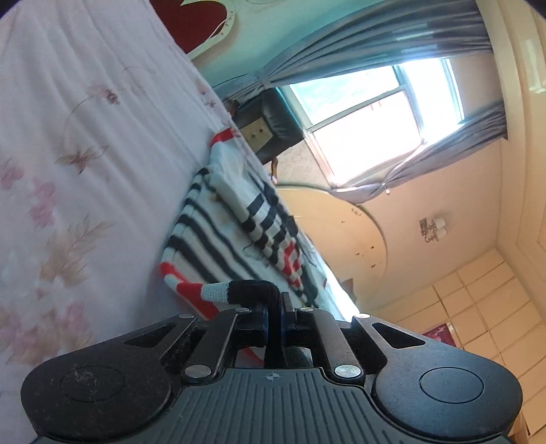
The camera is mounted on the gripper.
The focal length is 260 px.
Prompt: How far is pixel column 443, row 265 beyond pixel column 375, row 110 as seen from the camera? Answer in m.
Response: 1.00

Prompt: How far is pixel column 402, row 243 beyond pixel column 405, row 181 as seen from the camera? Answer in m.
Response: 0.51

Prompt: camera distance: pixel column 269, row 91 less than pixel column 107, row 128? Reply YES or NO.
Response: NO.

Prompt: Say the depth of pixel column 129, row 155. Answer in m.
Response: 0.19

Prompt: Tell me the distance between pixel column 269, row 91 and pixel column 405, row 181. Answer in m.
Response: 1.30

